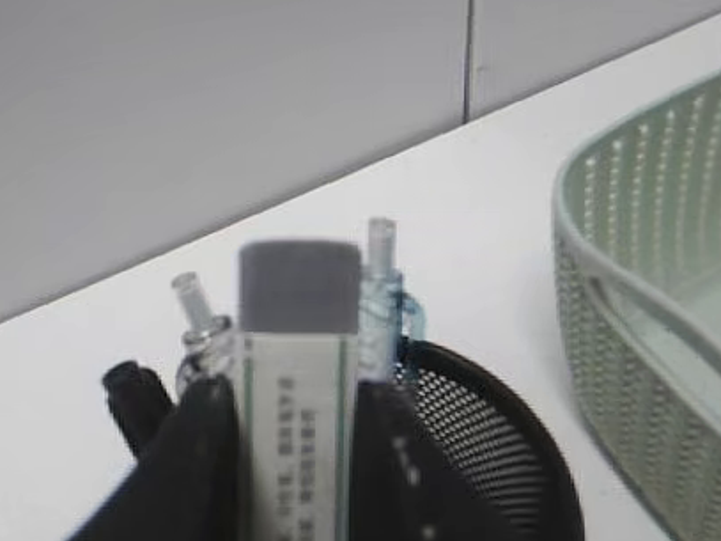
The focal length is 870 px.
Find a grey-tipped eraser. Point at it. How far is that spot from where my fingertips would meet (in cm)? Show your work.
Where the fingertips would meet: at (293, 467), depth ≈ 12.0 cm
Grey-tipped eraser: at (298, 282), depth ≈ 10.6 cm
Ahead = object depth − fingertip depth = 10.6 − 12.0 = -1.4 cm
Right of the fingertips ≈ 0.0 cm
Down from the fingertips ≈ -2.6 cm
Total distance = √(ahead² + right² + down²) = √((-1.4)² + 0.0² + (-2.6)²) = 3.0 cm
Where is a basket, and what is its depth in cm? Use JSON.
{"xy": [700, 211], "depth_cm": 29.3}
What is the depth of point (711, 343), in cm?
18.4
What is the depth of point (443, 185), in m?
0.372
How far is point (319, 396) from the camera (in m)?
0.106
